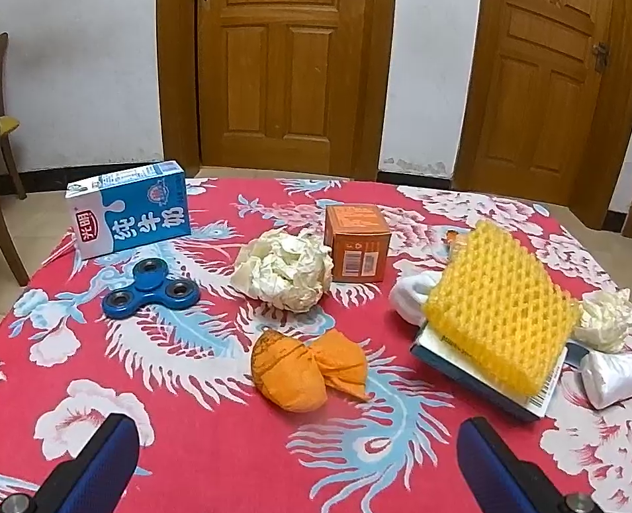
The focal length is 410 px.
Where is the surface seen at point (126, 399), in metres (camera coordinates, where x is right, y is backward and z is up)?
(-0.109, -0.206, -0.080)

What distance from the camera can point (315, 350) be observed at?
0.230 meters

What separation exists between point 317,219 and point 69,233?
0.844 feet

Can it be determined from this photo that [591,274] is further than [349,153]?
No

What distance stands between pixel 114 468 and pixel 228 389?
13.8 cm

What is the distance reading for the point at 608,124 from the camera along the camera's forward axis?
1.693 m

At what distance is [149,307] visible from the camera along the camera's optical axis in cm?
27.7

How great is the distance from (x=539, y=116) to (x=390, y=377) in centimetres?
213.9

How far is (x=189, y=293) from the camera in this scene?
0.280 m

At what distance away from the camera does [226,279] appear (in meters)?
0.311

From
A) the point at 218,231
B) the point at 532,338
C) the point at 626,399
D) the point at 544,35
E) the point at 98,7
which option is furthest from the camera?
the point at 544,35

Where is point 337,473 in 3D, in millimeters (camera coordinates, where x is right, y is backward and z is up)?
(11, -179, -105)

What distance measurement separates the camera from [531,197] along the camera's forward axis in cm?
208.8

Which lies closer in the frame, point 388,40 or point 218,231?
point 218,231

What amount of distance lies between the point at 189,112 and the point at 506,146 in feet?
5.291

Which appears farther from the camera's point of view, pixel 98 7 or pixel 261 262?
pixel 98 7

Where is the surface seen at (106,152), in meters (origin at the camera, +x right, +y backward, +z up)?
(-1.018, -1.774, 0.539)

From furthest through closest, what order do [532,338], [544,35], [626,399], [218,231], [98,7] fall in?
[544,35], [98,7], [218,231], [626,399], [532,338]

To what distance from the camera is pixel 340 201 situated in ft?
1.478

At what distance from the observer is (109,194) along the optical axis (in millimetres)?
313

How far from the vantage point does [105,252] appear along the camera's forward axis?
13.10 inches

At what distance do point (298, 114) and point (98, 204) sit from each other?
1.729 m

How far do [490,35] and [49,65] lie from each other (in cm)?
199.5
